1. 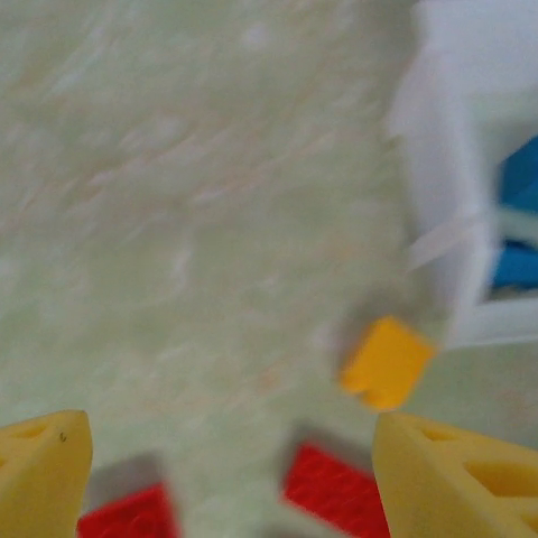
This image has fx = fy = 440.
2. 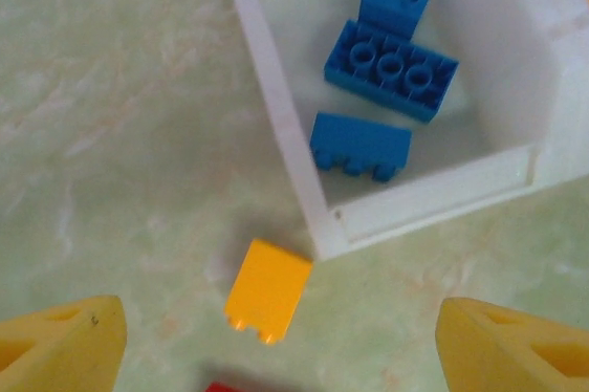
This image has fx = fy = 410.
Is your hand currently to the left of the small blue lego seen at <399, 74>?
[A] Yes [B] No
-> [A]
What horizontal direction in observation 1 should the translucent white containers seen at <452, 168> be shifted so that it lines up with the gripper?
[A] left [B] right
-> [A]
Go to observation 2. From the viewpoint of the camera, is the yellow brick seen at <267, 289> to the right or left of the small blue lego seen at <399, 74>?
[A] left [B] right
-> [A]
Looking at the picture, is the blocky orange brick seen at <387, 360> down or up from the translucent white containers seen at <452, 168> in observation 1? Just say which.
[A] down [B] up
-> [A]
